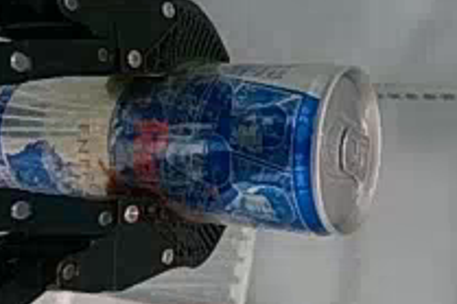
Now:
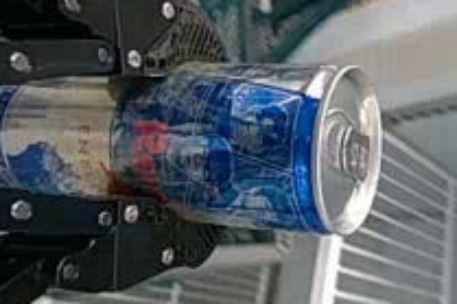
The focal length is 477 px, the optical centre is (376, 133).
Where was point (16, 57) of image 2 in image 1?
on the gripper
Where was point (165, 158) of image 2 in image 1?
moved
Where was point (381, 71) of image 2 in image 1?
out of view
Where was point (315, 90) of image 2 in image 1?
moved
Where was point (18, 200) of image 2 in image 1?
on the gripper
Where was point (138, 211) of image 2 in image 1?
on the gripper
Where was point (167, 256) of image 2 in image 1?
on the gripper
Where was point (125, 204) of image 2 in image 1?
on the gripper
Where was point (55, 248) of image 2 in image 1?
on the gripper
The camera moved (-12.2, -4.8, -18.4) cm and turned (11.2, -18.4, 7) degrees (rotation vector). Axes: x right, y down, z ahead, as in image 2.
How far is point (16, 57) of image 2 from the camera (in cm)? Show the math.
In image 1: it moves with the camera, so can't triangulate
Depth ≈ 10.0 cm
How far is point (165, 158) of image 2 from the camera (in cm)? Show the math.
In image 1: it moved, so can't triangulate
Depth ≈ 13.4 cm
